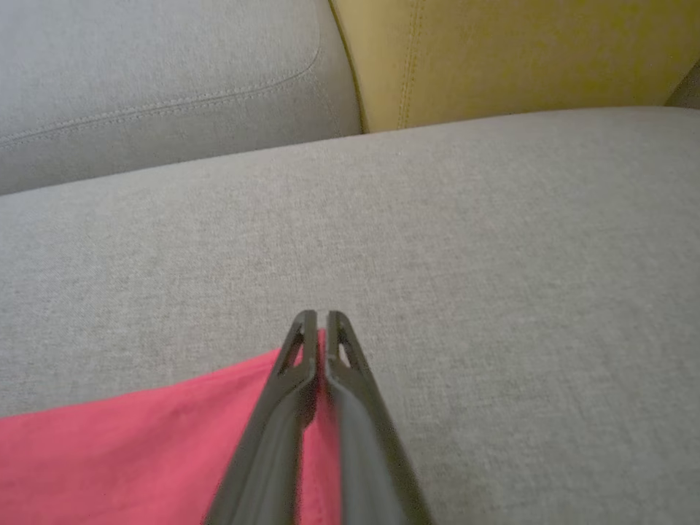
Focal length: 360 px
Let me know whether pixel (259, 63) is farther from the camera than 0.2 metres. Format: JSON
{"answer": true}
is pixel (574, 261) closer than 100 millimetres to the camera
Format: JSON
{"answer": false}
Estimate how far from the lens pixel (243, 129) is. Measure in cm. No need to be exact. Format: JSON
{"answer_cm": 35}
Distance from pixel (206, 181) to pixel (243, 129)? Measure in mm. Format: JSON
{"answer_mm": 148}
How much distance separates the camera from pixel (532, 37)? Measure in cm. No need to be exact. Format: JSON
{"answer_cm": 30}
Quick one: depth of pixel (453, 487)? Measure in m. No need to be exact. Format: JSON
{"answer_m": 0.13}
